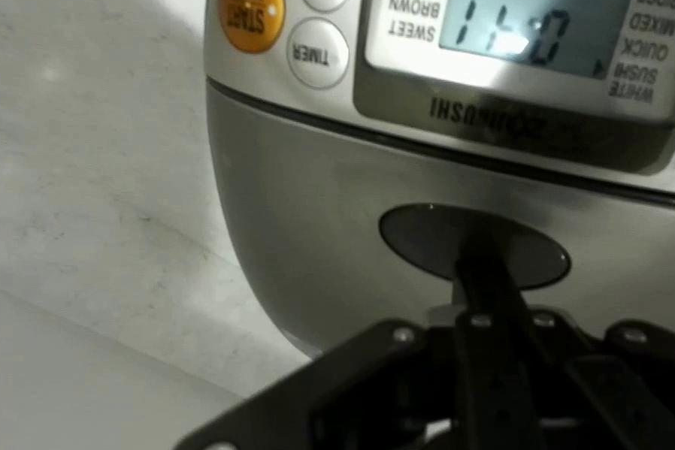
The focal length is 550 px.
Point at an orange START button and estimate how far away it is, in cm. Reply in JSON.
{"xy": [252, 7], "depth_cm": 15.5}
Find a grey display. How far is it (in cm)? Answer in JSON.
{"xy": [534, 13], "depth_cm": 13.9}
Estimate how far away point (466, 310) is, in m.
0.136
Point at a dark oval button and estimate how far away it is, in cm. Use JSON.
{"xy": [419, 237], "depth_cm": 17.6}
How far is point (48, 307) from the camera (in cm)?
61.8
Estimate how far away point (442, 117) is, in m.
0.151
